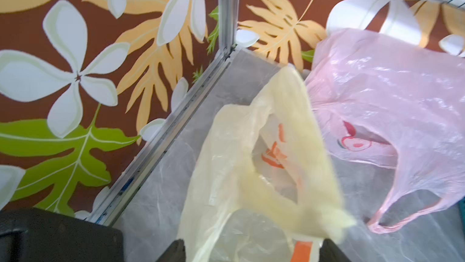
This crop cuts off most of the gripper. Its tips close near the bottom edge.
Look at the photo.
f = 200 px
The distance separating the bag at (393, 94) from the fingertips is 0.405 metres.
